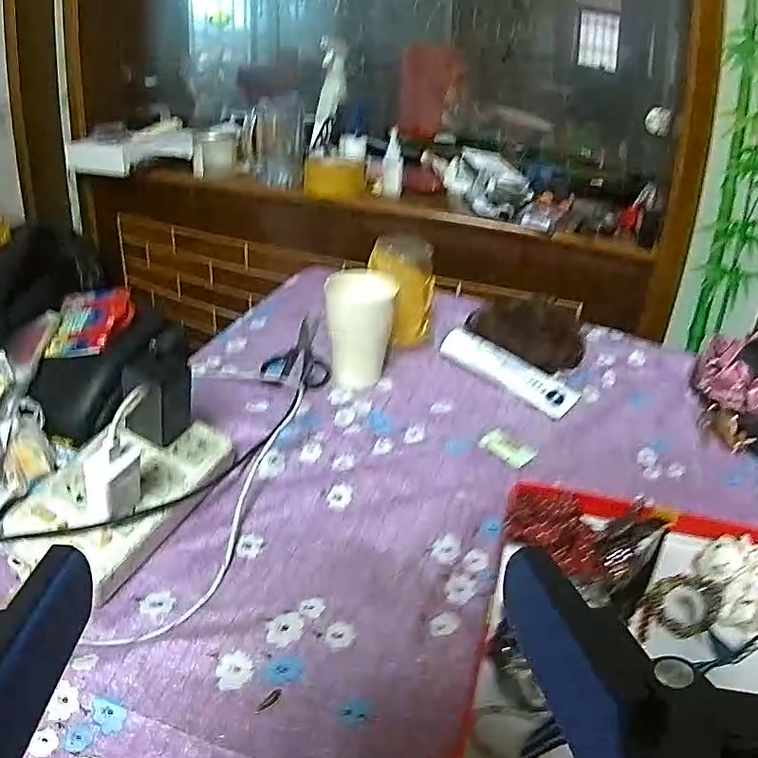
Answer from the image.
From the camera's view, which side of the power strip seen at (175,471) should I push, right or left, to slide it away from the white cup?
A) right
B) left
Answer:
A) right
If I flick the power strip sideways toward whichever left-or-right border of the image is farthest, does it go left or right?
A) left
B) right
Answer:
B) right
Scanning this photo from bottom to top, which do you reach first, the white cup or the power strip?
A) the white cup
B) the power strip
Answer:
B) the power strip
